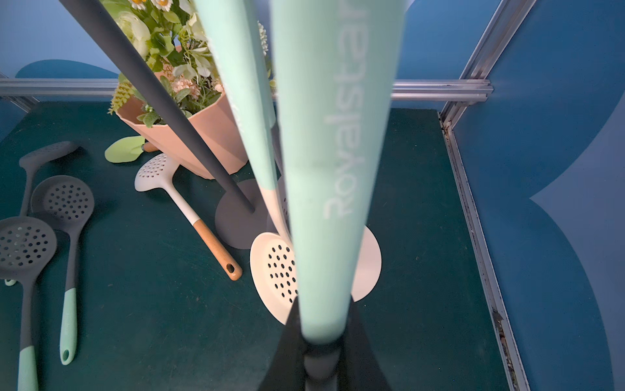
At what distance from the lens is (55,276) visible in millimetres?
403

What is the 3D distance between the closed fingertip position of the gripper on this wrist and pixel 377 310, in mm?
305

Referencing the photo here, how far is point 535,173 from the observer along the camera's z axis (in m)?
0.32

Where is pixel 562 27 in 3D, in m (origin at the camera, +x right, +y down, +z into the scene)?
(0.328, -0.189, 0.286)

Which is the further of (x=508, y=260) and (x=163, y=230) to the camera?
(x=163, y=230)

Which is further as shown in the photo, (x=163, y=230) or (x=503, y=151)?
(x=163, y=230)

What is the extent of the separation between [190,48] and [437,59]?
0.44 metres

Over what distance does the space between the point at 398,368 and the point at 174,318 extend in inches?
14.01

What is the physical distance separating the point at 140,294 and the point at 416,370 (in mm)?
456

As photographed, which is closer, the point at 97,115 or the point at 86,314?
the point at 86,314

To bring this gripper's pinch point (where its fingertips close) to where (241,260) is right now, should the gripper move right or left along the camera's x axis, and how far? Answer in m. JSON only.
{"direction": "left", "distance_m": 0.132}

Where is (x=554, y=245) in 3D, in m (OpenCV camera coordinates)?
(0.321, 0.078, 0.291)

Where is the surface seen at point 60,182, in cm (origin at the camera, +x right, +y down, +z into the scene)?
(-51.0, 0.0, 44.1)

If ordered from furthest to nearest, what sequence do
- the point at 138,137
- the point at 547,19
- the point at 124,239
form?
the point at 138,137 > the point at 124,239 > the point at 547,19

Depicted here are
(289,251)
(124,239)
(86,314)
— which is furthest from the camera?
(124,239)

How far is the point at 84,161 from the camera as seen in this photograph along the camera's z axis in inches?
20.69

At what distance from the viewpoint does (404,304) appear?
349 mm

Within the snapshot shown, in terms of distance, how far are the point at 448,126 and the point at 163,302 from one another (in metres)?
0.67

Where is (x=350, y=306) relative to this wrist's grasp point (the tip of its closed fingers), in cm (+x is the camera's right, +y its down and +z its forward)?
(1.4, -0.7, -1.3)

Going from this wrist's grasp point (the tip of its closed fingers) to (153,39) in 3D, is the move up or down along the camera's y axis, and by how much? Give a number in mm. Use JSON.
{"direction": "up", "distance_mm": 218}

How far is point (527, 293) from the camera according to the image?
32.4cm

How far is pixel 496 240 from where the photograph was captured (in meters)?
0.39

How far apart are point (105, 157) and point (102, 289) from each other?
0.974 feet

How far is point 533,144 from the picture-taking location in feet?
1.07

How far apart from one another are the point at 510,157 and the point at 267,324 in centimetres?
47.4

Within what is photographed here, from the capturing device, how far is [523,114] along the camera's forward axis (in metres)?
0.34

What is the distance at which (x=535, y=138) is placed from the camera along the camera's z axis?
32.4 centimetres
